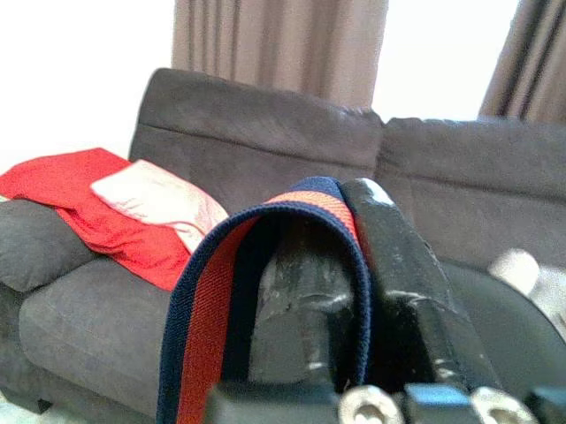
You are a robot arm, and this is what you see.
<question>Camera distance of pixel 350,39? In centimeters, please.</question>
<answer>119.2 centimeters</answer>
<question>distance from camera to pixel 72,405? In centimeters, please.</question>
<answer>88.2 centimeters</answer>
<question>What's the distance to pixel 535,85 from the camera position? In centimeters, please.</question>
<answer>107.4 centimeters</answer>
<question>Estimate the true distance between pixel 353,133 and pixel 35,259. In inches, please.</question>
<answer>34.7 inches</answer>
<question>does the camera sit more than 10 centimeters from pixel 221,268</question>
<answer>no</answer>
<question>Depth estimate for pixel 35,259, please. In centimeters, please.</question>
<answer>81.0 centimeters</answer>
